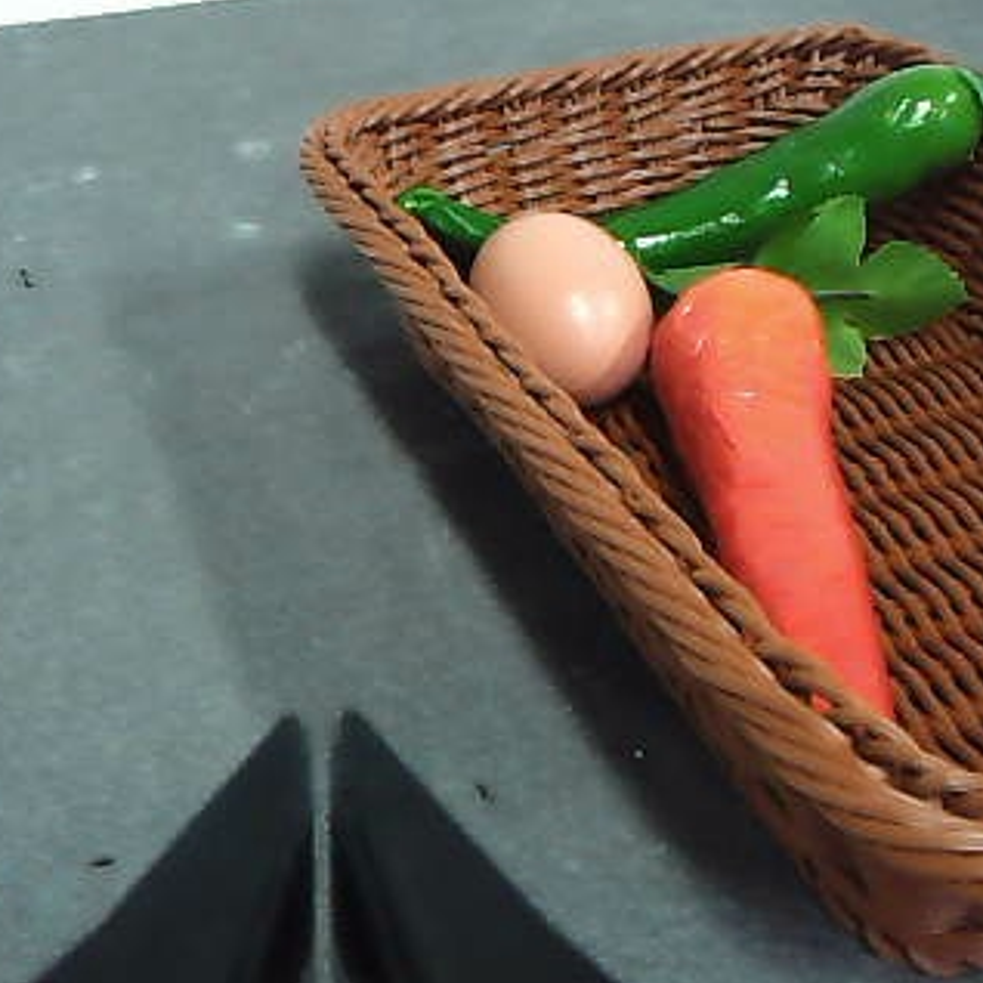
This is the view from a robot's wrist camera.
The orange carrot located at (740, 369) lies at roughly 12.1 inches from the camera.
